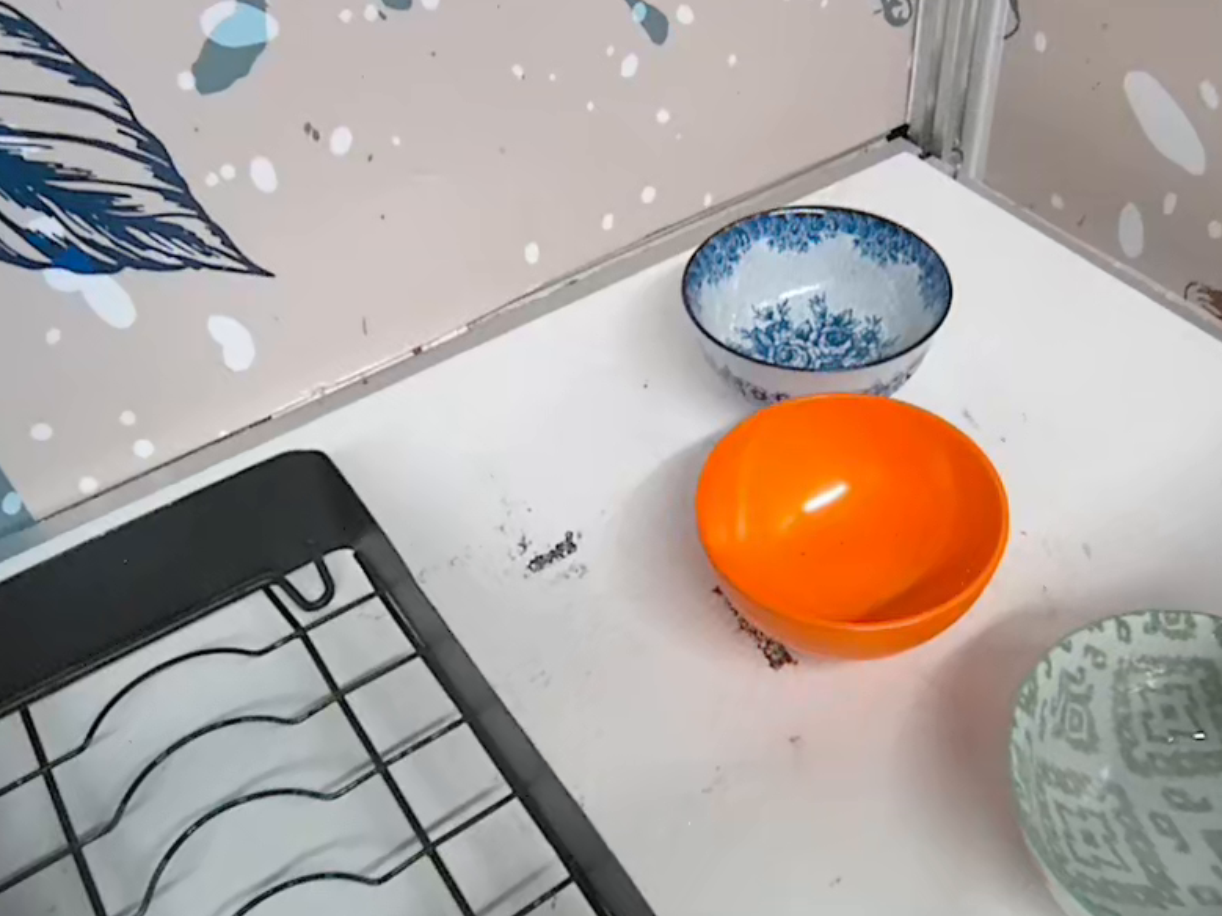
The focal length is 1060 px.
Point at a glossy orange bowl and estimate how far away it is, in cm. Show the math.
Location: (849, 496)
Opposite edges: (698, 527), (1009, 527)
Size in the image = 1009 - 698 = 311 px
Actual size ≈ 11.2 cm
Depth = focal length × actual size / size in the image = 1060 × 11.2 / 311 = 38.2 cm
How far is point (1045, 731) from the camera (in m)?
0.348
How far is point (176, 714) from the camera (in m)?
0.378
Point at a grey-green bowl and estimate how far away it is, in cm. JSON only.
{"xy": [1194, 737], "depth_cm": 36.0}
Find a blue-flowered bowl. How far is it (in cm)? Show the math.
Location: (818, 294)
Opposite edges: (688, 311), (951, 293)
Size in the image = √((951 - 688)² + (311 - 293)²) = 264 px
Actual size ≈ 11.9 cm
Depth = focal length × actual size / size in the image = 1060 × 11.9 / 264 = 47.8 cm
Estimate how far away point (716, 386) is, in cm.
51.6
